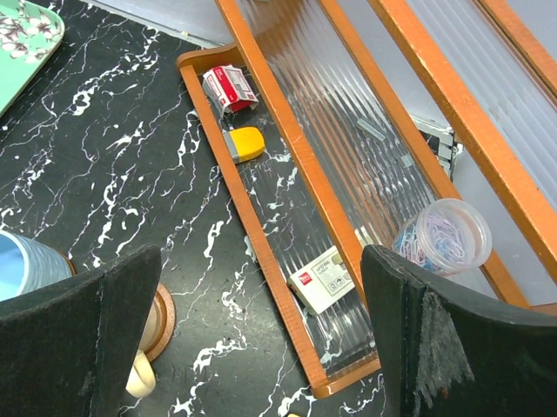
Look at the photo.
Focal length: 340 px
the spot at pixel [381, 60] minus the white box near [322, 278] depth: 7.0 cm
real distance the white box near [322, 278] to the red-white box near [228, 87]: 29.8 cm
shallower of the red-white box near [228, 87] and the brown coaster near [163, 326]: the brown coaster
